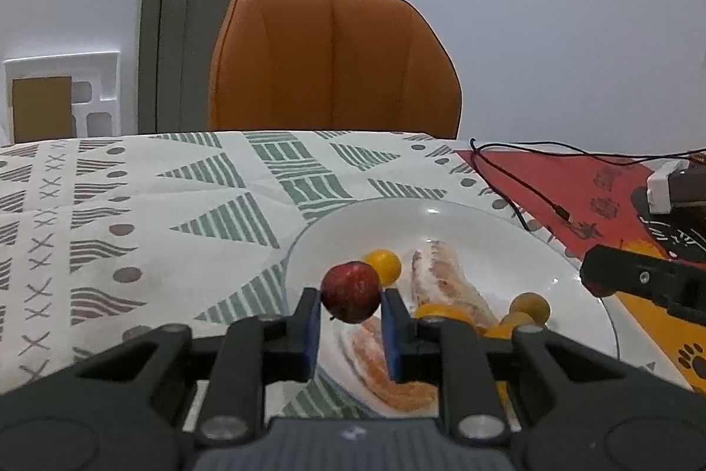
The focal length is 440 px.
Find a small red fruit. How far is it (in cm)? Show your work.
Location: (350, 292)
Edges: (350, 262), (350, 323)
Size in the image = 323 − 262 = 61 px
Physical size ≈ 2.2 cm
Distance = focal length × physical size ÷ size in the image = 440 × 2.2 ÷ 61 = 15.9 cm
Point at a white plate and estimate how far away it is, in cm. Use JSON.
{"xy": [507, 263], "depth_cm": 30.5}
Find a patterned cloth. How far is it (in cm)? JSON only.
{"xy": [28, 257], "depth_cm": 23.3}
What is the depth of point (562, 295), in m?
0.273
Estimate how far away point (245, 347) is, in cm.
8.6
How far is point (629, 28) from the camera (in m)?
0.728
